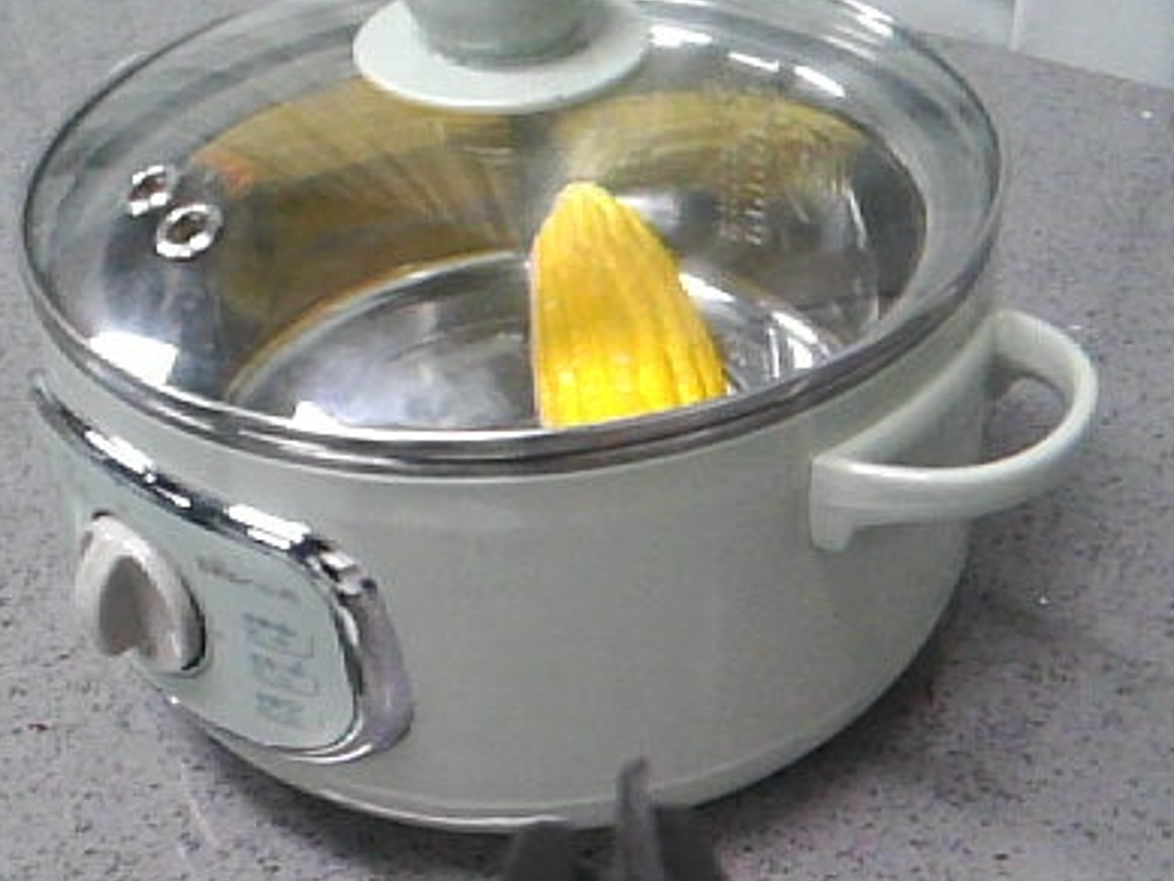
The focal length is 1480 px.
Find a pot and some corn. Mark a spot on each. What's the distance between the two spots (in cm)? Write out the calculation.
Pot: pixel (433, 604), depth: about 30.6 cm
Corn: pixel (623, 342), depth: about 38.7 cm
Difference across the image: about 7.6 cm
Depth difference = 38.7 - 30.6 = 8.1 cm
Distance = sqrt(difference across the image^2 + depth difference^2) = sqrt(7.6^2 + 8.1^2) = 11.1 cm
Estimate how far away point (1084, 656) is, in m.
0.424
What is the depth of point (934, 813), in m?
0.385
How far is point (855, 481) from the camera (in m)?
0.303
